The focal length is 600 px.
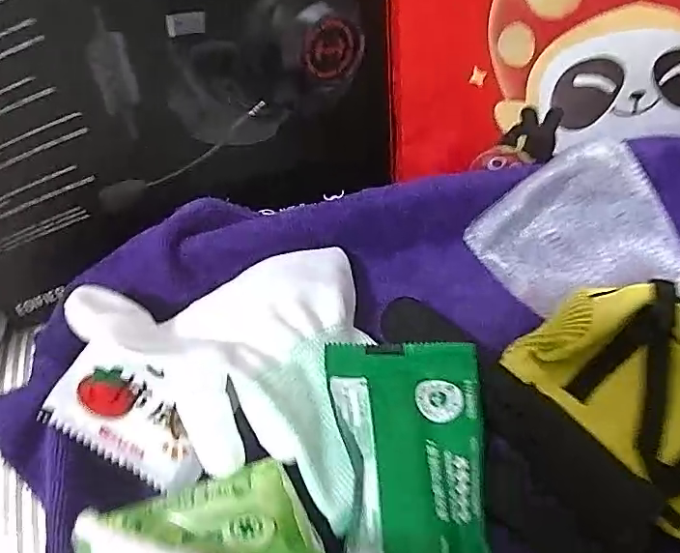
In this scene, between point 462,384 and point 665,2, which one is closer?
point 462,384

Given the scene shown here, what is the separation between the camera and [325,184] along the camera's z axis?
0.284m

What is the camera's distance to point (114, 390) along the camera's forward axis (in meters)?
0.205

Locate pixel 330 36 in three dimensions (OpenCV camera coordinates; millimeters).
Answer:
(-7, -103, 237)

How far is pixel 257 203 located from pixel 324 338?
9.9 cm

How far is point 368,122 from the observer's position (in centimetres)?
26.8

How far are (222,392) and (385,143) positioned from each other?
14.8 cm

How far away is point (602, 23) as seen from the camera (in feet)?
0.778

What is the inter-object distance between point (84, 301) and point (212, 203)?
0.255 feet

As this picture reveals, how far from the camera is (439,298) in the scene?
25.7cm

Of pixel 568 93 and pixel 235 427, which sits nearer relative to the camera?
pixel 235 427

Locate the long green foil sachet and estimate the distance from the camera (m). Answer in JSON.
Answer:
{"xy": [428, 521], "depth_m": 0.166}

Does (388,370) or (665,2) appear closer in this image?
(388,370)

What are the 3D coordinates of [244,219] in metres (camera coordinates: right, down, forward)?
(-0.043, -0.027, 0.270)

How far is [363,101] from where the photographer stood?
261 mm

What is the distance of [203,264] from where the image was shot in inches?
9.98

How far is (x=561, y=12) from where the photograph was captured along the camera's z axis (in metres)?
0.234

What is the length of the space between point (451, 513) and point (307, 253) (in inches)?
4.62
